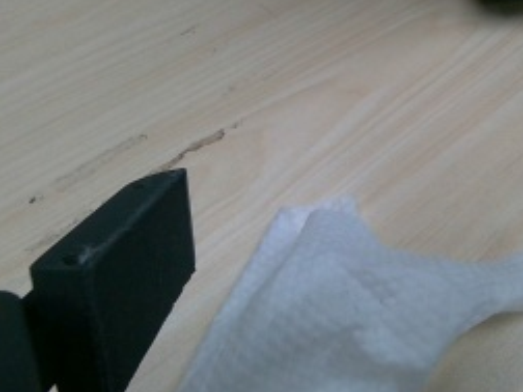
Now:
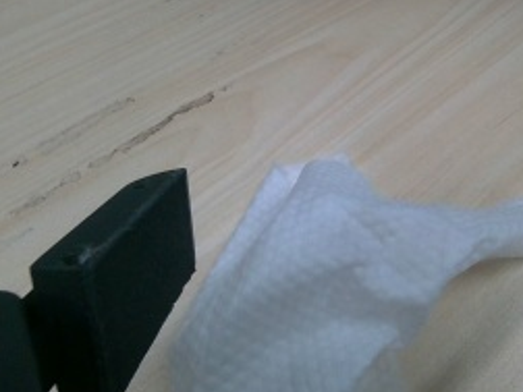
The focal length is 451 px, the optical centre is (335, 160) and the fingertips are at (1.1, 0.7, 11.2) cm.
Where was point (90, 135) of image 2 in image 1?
[104, 172]
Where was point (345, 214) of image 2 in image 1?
[345, 274]
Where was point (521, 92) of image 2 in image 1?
out of view
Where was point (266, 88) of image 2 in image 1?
[276, 126]
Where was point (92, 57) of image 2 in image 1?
[108, 91]
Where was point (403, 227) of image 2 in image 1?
[404, 288]
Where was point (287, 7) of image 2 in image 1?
[299, 41]
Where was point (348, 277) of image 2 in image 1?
[346, 339]
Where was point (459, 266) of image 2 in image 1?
[459, 329]
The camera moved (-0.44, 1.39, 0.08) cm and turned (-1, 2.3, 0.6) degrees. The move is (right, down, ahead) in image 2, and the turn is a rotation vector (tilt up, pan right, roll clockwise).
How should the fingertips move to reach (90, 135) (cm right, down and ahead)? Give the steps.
In image 1: (104, 172)
Lens distortion: small
With the camera's turn undone = (104, 172) rotated by (1, -2.3, -0.6) degrees = (81, 167)
Disparity in y = 167 - 135 = 32 px
Pixels from centre = 167 - 160 = 7 px
Depth = (focal length * move down - pixels from centre * move ahead) / disparity = (451 * 1.39 - 7 * 0.08) / 32 = (626.89 - 0.56) / 32 = 626.33 / 32 = 19.6 cm
Right of the camera ~ -10.8 cm
Down from the camera ~ -1.1 cm
From the fingertips = (right, down, depth) - fingertips = (-10.8, -1.1, 19.6) - (1.1, 0.7, 11.2) = (-11.9, -1.8, 8.4) cm
Between the fingers? no
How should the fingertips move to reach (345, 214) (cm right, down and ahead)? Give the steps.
In image 1: (345, 274)
Lens distortion: small
With the camera's turn undone = (345, 274) rotated by (1, -2.3, -0.6) degrees = (328, 266)
Disparity in y = 266 - 214 = 52 px
Pixels from centre = 266 - 160 = 106 px
Depth = (focal length * move down - pixels from centre * move ahead) / disparity = (451 * 1.39 - 106 * 0.08) / 52 = (626.89 - 8.48) / 52 = 618.41 / 52 = 11.9 cm
Right of the camera = (x - centre x) * depth / focal length = (345 - 335) * 11.9 / 451 = 0.3 cm
Down from the camera = (y - centre y) * depth / focal length = (214 - 160) * 11.9 / 451 = 1.4 cm
From the fingertips = (right, down, depth) - fingertips = (0.3, 1.4, 11.9) - (1.1, 0.7, 11.2) = (-0.8, 0.7, 0.7) cm
Between the fingers? yes
